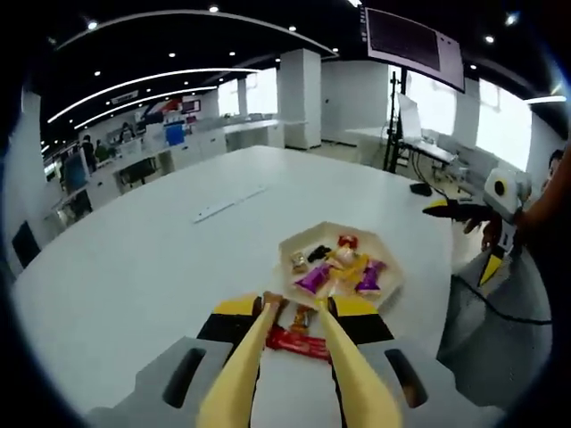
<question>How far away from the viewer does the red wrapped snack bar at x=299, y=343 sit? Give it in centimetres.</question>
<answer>Approx. 19.5 centimetres.</answer>
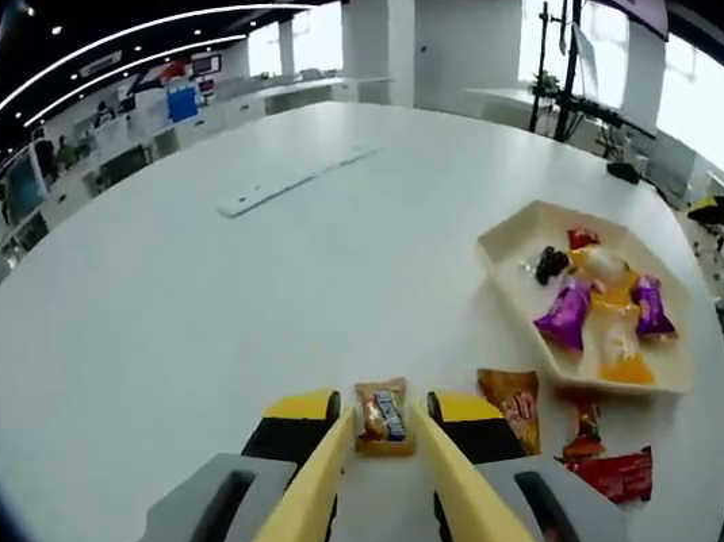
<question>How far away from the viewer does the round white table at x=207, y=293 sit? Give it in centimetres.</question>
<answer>Approx. 21.4 centimetres.</answer>
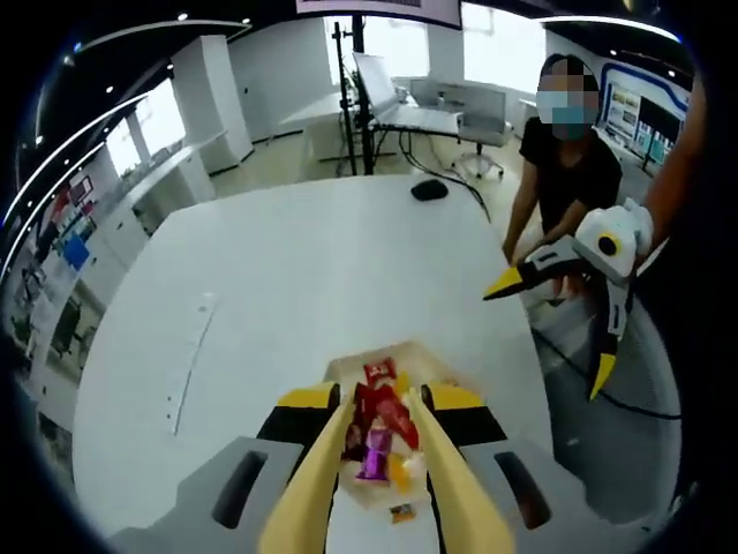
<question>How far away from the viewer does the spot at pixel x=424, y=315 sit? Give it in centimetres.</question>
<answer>Approx. 36.5 centimetres.</answer>
